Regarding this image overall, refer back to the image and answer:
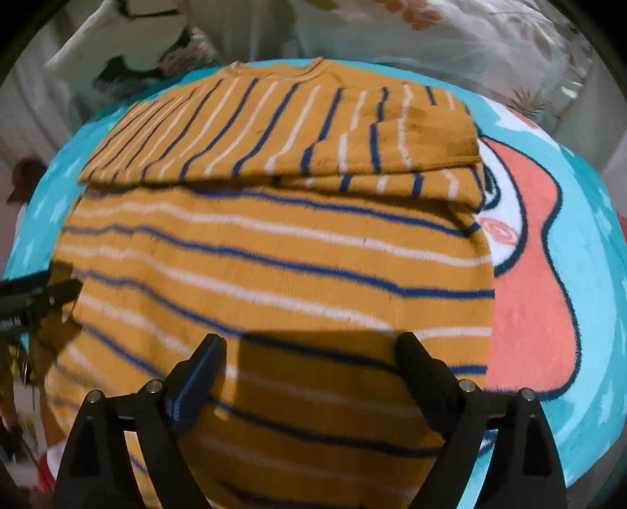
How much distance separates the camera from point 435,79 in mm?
227

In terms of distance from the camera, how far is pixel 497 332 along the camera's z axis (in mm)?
116

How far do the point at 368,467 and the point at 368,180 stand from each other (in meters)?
0.157

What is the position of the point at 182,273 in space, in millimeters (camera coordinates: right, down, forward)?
(-76, 2, 132)

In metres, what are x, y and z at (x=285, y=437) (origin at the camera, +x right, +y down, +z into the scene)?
(-0.012, 0.082, 0.098)

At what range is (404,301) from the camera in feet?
0.393

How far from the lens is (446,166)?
0.127 meters

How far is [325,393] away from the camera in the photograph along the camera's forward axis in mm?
106

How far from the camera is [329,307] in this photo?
0.398 ft

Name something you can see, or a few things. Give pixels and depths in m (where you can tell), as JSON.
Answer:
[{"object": "blanket", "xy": [568, 274]}, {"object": "collar", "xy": [305, 73], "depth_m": 0.209}, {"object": "sweater", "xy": [274, 266], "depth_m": 0.131}]

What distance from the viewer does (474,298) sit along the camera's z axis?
0.115m

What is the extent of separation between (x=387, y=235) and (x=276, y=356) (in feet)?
0.292

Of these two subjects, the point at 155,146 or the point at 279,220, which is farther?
the point at 155,146

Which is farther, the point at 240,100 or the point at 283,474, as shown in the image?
the point at 240,100

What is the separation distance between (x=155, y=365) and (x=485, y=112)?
0.413 metres

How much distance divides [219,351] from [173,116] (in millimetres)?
229

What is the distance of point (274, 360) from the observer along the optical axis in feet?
0.372
